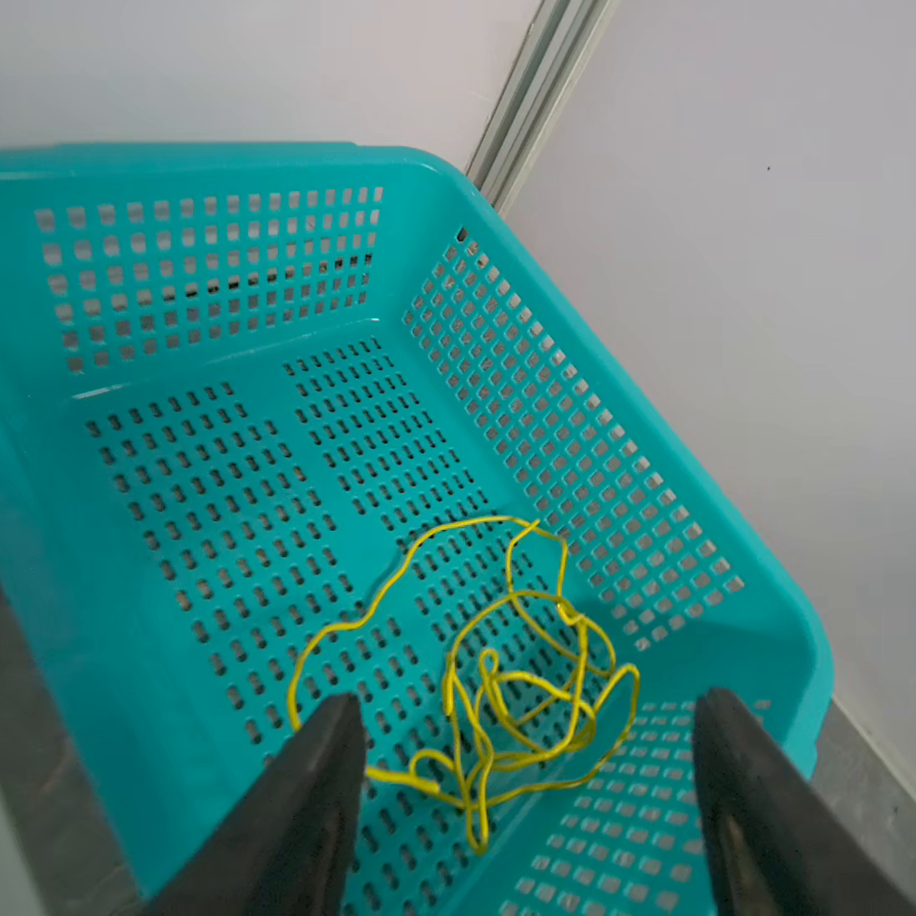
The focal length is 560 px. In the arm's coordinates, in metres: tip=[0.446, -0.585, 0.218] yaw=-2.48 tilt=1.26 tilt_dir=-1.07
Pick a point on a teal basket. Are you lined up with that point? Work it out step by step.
Teal basket: at (250, 357)
Going straight down, the gripper lands at: (295, 871)
Gap right in the picture ≈ -0.082 m
Gap up in the picture ≈ 0.214 m
Picture right, in the arm's axes = (cos(yaw), sin(yaw)) = (cos(-2.48), sin(-2.48)) = (-0.789, -0.614)
Picture up, in the arm's axes = (-sin(yaw), cos(yaw)) = (0.614, -0.789)
Move = gap right × picture right + gap up × picture up = -0.082 × (-0.789, -0.614) + 0.214 × (0.614, -0.789) = (0.196, -0.118) m
New position = tip + move = (0.446, -0.585) + (0.196, -0.118) = (0.642, -0.703) m
Length of the move = √(0.196² + (-0.118)²) = 0.229 m
Lined up (within 0.02 m)? 0.229 ≥ 0.02, so no
